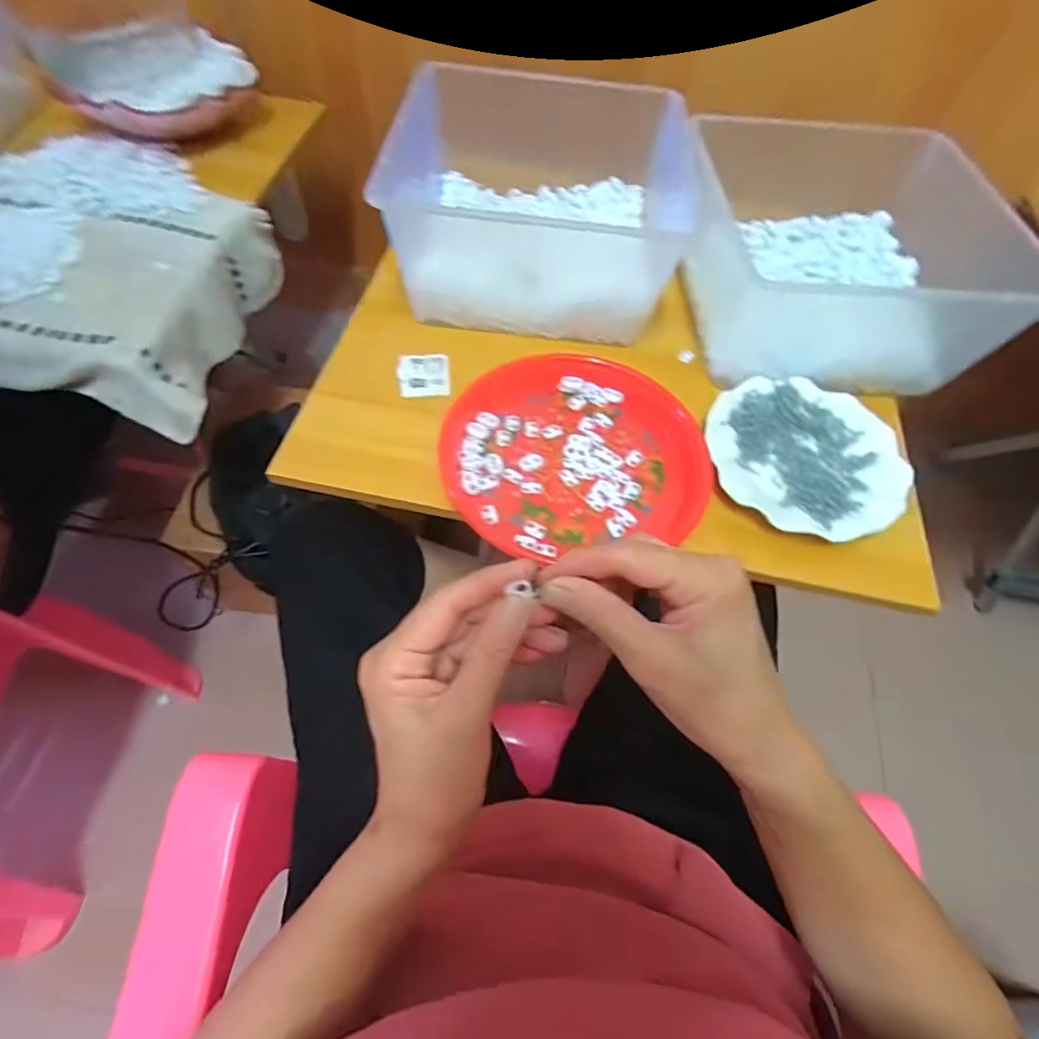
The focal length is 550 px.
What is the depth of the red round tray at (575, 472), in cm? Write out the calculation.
Edges: (437, 458), (711, 460)
True size ~ 26.4 cm
Size in the image = sqrt((711 - 437)**2 + (460 - 458)**2) = 274 px
Depth = focal length * true size / size in the image = 550 * 26.4 / 274 = 53.0 cm
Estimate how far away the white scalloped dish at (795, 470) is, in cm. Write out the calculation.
Edges: (712, 463), (909, 463)
True size ~ 19.2 cm
Size in the image = 909 - 712 = 197 px
Depth = focal length * true size / size in the image = 550 * 19.2 / 197 = 53.6 cm
